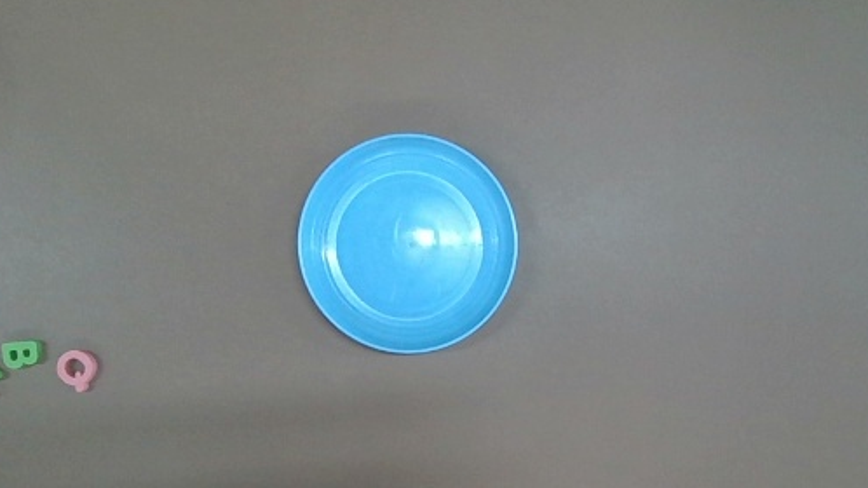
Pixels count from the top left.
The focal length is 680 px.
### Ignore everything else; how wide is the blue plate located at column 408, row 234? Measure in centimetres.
19.7

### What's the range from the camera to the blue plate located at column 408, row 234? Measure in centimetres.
62.7

